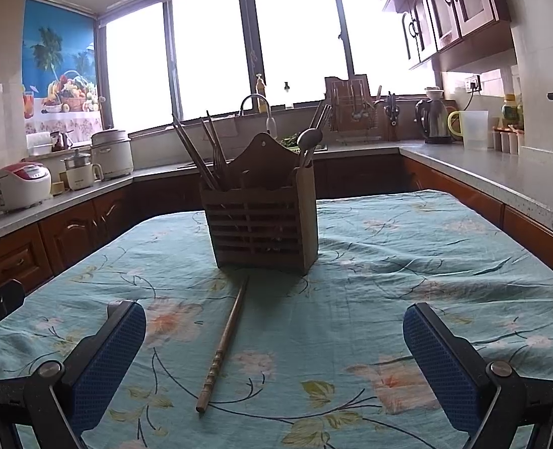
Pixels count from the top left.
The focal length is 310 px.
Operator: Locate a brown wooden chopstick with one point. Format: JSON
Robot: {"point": [222, 344]}
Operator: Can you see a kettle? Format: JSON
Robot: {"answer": true}
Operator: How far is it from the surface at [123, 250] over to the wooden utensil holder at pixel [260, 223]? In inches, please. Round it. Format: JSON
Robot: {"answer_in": 13}
